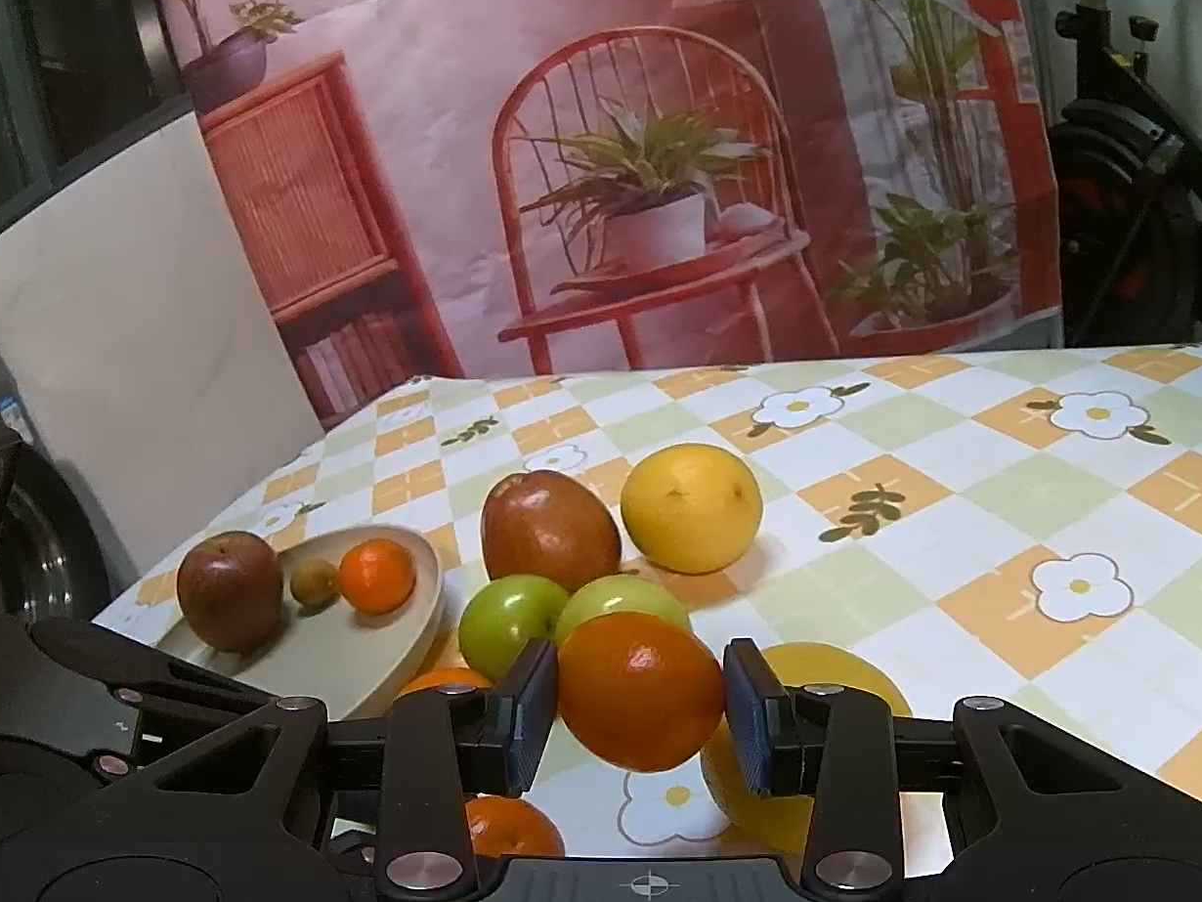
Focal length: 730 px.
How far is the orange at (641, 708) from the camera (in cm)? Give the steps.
Real size: about 3.3 cm
Endpoints: (641, 613), (641, 771)
Apparent size = 771 - 613 = 158 px
Distance = focal length * real size / apparent size = 730 * 3.3 / 158 = 15.2 cm
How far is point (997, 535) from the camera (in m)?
0.278
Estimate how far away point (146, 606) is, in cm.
45.5
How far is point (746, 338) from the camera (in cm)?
104.5
